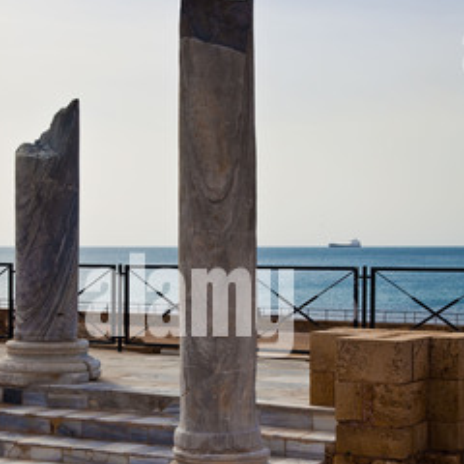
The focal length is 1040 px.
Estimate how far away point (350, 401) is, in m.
7.496
